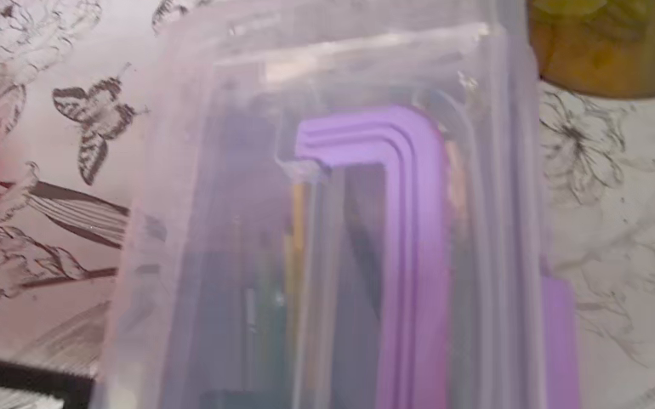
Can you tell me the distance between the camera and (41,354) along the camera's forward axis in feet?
1.103

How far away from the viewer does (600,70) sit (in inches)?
12.40

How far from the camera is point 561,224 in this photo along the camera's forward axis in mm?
305

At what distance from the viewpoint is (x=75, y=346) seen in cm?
33.3

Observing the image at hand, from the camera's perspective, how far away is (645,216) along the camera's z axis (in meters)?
0.298

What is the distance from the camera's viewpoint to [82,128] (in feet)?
1.349

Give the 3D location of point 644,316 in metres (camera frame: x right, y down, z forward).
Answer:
(0.139, 0.049, 0.278)

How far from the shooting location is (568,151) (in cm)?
32.1

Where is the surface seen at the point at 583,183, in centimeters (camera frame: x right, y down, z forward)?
(12.4, -0.8, 31.2)

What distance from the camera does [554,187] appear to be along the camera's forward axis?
1.031 feet

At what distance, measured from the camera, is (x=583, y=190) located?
1.018 feet

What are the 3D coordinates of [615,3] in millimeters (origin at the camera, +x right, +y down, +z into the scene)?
(121, -79, 280)

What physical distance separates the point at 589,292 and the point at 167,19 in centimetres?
33.4
